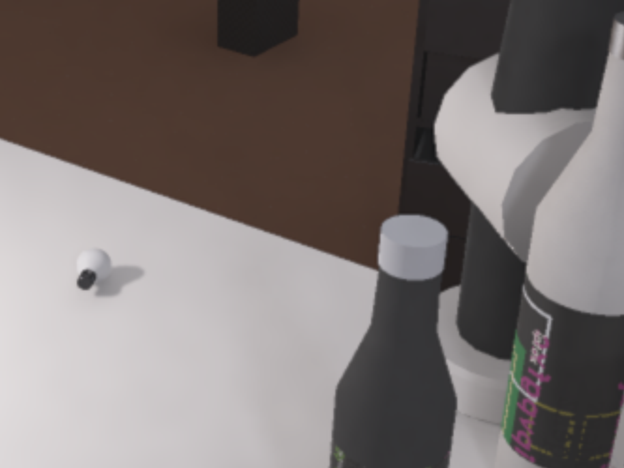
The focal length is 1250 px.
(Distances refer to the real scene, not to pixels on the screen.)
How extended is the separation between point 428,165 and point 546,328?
143.0 centimetres

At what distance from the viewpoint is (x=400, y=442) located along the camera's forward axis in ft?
1.92

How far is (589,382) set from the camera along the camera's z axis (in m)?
0.69

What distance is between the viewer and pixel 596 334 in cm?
66.9

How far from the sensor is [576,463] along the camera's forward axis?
71.3 centimetres

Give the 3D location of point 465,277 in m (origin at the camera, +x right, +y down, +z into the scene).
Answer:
(0.102, 0.029, 0.830)

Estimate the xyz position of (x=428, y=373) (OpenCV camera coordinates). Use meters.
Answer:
(0.054, 0.065, 0.583)

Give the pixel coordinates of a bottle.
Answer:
(589,292)

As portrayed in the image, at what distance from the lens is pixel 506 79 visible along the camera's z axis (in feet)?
2.46

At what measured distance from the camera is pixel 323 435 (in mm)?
801

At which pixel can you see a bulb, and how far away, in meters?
[92,268], 0.929 meters

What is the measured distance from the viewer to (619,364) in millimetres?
681

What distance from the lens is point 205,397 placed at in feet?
2.72
